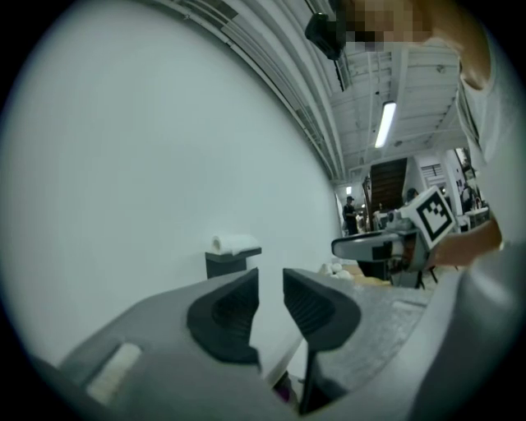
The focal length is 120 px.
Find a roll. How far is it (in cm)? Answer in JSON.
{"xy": [223, 244], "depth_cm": 31.7}
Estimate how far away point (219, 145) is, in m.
0.45
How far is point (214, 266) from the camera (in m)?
0.34
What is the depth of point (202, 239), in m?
0.35
